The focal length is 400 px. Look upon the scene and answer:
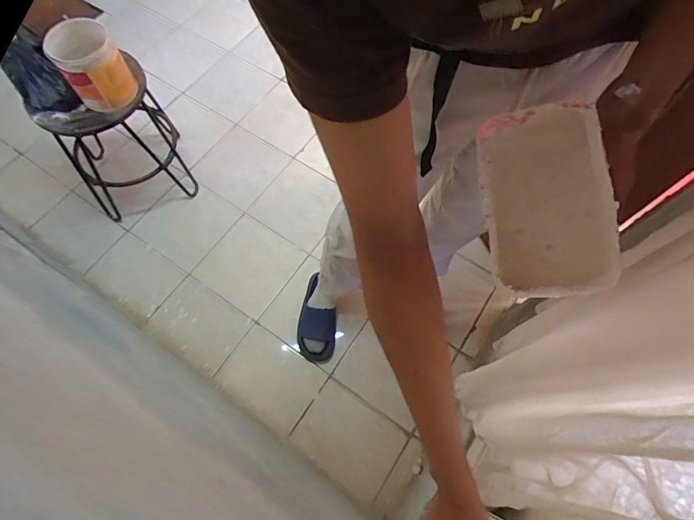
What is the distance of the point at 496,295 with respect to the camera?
1.303m

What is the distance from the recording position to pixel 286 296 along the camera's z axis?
1345 millimetres

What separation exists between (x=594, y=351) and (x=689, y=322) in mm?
127

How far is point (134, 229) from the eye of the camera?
4.707 ft

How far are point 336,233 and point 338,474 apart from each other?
69.2 cm

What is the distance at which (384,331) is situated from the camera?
1.283 ft

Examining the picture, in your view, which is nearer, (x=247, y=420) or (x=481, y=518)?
(x=481, y=518)

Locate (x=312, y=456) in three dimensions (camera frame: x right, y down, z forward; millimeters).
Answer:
(-99, 565, 1147)

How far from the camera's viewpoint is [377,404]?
4.020 feet

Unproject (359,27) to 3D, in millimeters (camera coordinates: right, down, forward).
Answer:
(9, -163, 280)

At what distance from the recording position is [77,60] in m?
1.177

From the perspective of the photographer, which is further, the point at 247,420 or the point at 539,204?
the point at 247,420

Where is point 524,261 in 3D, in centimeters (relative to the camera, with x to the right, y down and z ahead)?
(20.2, 0.2, 45.6)

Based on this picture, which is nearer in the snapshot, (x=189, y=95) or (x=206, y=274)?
(x=206, y=274)

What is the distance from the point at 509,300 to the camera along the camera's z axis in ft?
4.246

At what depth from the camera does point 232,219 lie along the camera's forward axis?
146.1cm

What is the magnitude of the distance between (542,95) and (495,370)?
1.299 ft

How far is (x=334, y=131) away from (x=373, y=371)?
41.23 inches

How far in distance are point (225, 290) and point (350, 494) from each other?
0.727m

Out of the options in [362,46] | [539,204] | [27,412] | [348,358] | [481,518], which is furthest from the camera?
[348,358]

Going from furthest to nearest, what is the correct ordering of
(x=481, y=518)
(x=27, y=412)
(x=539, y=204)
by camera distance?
(x=539, y=204), (x=481, y=518), (x=27, y=412)

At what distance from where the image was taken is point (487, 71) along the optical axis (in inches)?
20.01

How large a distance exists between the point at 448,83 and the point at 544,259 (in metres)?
0.252
